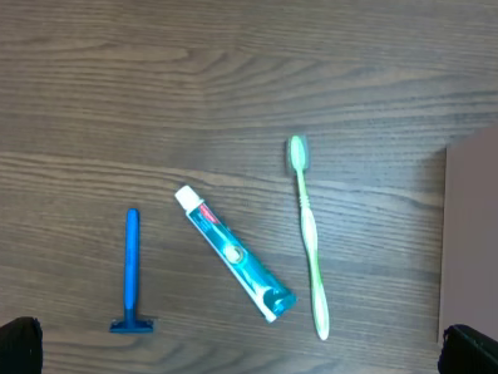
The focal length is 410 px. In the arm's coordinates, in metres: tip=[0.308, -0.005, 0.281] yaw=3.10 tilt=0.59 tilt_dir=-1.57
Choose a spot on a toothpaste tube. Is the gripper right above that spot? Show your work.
Toothpaste tube: at (272, 298)
Where the gripper would land: (251, 272)
Error right in the picture ≈ 0.019 m
Error up in the picture ≈ -0.022 m
Picture right, in the arm's axes = (cos(yaw), sin(yaw)) = (cos(3.10), sin(3.10)) = (-0.999, 0.042)
Picture up, in the arm's axes = (-sin(yaw), cos(yaw)) = (-0.042, -0.999)
Move = error right × picture right + error up × picture up = 0.019 × (-0.999, 0.042) + (-0.022) × (-0.042, -0.999) = (-0.018, 0.023) m
Target = tip + move = (0.308, -0.005) + (-0.018, 0.023) = (0.290, 0.018) m
Length of the move = √((-0.018)² + 0.023²) = 0.029 m
Lined up (within 0.02 m)? 0.029 ≥ 0.02, so no
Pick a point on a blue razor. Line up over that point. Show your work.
Blue razor: at (127, 325)
Where the gripper would land: (251, 272)
Error right in the picture ≈ -0.113 m
Error up in the picture ≈ -0.049 m
Picture right, in the arm's axes = (cos(yaw), sin(yaw)) = (cos(3.10), sin(3.10)) = (-0.999, 0.042)
Picture up, in the arm's axes = (-sin(yaw), cos(yaw)) = (-0.042, -0.999)
Move = error right × picture right + error up × picture up = -0.113 × (-0.999, 0.042) + (-0.049) × (-0.042, -0.999) = (0.115, 0.044) m
Target = tip + move = (0.308, -0.005) + (0.115, 0.044) = (0.423, 0.039) m
Length of the move = √(0.115² + 0.044²) = 0.123 m
Lined up before moving (within 0.02 m)? 0.123 ≥ 0.02, so no
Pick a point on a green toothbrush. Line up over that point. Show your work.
Green toothbrush: at (297, 157)
Where the gripper would land: (251, 272)
Error right in the picture ≈ 0.042 m
Error up in the picture ≈ 0.105 m
Picture right, in the arm's axes = (cos(yaw), sin(yaw)) = (cos(3.10), sin(3.10)) = (-0.999, 0.042)
Picture up, in the arm's axes = (-sin(yaw), cos(yaw)) = (-0.042, -0.999)
Move = error right × picture right + error up × picture up = 0.042 × (-0.999, 0.042) + 0.105 × (-0.042, -0.999) = (-0.046, -0.103) m
Target = tip + move = (0.308, -0.005) + (-0.046, -0.103) = (0.262, -0.108) m
Length of the move = √((-0.046)² + (-0.103)²) = 0.113 m
Lined up before moving (within 0.02 m)? 0.113 ≥ 0.02, so no
